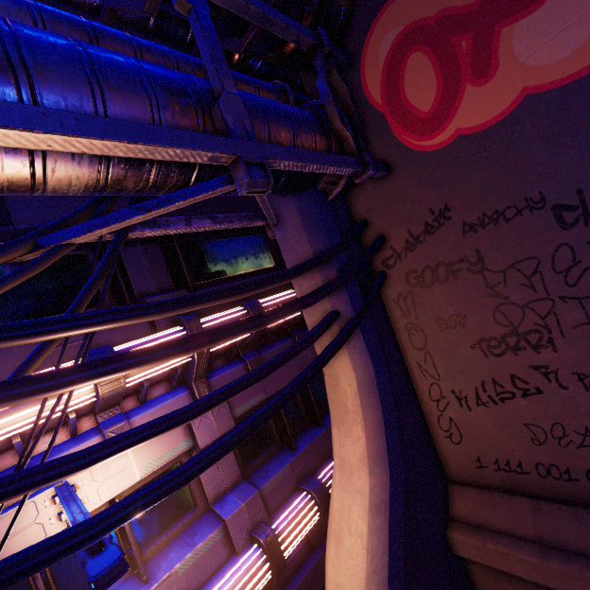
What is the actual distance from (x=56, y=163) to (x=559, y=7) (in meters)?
5.98

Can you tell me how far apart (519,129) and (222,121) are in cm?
413

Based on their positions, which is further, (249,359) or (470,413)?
(249,359)

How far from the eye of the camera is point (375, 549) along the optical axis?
4352 millimetres

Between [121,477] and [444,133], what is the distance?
7907 millimetres

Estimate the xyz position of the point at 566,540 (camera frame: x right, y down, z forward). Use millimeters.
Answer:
(4310, 3890, 4784)

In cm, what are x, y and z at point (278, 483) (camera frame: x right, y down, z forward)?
(-39, 447, 716)

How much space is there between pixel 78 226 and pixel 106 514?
2686 mm

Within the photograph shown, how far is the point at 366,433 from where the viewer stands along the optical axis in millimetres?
4954

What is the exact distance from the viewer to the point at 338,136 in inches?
196

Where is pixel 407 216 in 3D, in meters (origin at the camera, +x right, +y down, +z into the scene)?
(2.09, -1.46, 5.61)

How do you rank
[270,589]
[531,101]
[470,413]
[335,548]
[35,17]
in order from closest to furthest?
[35,17] < [531,101] < [335,548] < [470,413] < [270,589]

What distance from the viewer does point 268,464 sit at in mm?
7545

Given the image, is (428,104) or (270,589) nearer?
(428,104)

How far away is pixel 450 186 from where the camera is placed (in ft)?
16.5

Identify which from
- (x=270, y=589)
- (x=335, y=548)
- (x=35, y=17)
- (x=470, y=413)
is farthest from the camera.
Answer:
(x=270, y=589)

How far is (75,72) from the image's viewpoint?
8.13 ft

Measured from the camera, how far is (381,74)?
5.34m

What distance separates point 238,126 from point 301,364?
6.56 meters

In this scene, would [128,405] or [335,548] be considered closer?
[335,548]

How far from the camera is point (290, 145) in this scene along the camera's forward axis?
432cm

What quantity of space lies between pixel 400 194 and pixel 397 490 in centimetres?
503

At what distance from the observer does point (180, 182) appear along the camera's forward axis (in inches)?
139
